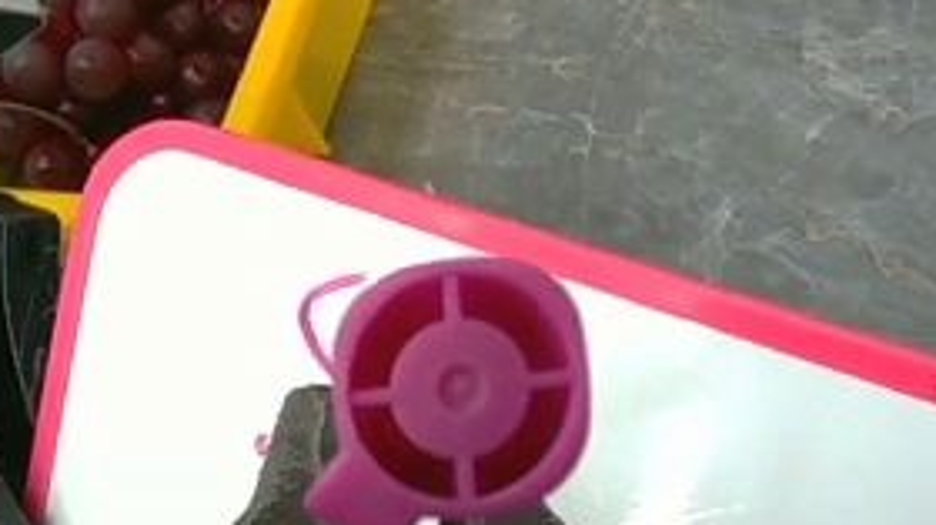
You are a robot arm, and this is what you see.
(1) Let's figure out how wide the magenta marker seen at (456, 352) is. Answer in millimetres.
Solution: 17 millimetres
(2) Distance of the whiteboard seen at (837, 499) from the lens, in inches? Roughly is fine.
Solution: 7 inches
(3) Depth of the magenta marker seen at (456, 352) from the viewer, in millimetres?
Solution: 89 millimetres
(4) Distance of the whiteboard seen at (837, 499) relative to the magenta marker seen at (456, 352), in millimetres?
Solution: 113 millimetres
